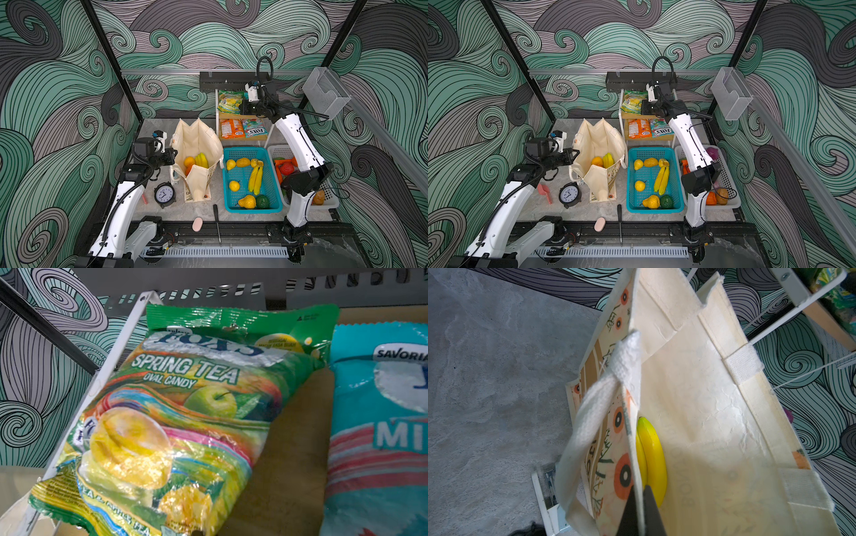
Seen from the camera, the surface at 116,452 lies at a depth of 102 millimetres.
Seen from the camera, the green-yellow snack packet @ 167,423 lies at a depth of 102 millimetres.
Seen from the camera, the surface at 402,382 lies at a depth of 96 millimetres.
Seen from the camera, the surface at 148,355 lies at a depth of 132 millimetres.
